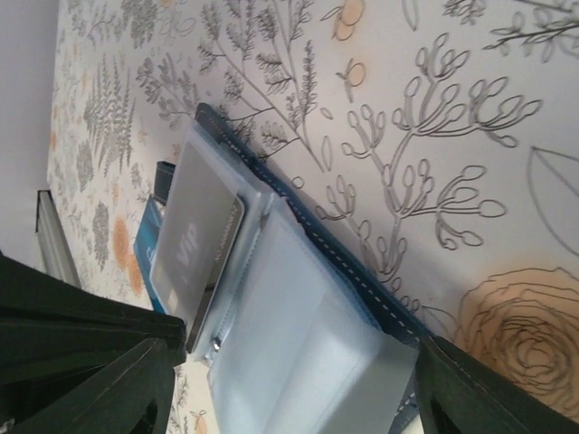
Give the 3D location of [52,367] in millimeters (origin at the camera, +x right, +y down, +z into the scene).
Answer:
(-74, 47, 121)

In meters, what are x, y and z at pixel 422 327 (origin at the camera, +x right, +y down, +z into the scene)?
(0.035, 0.029, 0.101)

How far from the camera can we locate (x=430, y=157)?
100 mm

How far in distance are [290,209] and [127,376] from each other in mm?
78

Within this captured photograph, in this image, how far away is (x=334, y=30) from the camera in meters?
0.126

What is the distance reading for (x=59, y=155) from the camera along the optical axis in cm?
49.9

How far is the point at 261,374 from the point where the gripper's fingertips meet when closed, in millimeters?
45

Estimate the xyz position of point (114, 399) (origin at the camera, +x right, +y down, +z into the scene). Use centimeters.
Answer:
(-3.1, 3.3, 6.9)

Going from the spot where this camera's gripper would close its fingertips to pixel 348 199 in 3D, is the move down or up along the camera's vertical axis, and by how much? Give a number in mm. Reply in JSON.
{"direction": "up", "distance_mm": 40}

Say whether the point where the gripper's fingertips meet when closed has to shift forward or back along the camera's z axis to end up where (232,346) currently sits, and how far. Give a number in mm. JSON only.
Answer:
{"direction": "forward", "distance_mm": 58}

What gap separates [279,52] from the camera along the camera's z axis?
148 mm

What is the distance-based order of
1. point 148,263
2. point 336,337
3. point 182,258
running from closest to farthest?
1. point 336,337
2. point 182,258
3. point 148,263

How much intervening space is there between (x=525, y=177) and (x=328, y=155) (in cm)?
6.0

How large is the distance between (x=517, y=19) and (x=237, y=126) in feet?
0.373

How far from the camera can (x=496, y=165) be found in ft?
0.288

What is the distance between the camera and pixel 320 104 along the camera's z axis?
13.1 centimetres

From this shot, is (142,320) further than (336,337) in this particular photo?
Yes

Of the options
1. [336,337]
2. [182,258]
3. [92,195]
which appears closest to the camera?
[336,337]

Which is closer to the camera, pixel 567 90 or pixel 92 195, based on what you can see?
pixel 567 90

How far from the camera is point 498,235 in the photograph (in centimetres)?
8.7

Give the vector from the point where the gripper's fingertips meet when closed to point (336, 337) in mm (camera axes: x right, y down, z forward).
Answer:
(10, -3, 6)

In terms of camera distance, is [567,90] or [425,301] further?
[425,301]

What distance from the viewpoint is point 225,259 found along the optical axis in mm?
154

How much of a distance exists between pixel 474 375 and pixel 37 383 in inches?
6.05

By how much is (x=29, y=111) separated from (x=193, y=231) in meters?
0.532

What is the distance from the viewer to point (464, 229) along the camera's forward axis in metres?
0.093

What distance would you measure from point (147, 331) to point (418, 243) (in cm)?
9.8
